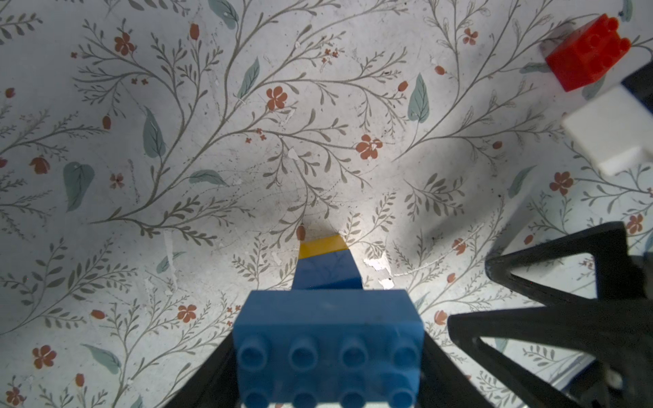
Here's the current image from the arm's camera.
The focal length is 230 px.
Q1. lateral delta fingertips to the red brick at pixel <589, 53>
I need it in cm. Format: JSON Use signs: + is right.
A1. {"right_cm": 18.7}

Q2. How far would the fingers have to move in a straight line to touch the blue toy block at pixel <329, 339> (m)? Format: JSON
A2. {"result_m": 0.028}

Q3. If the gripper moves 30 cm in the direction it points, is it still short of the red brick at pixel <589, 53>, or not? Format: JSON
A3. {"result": false}

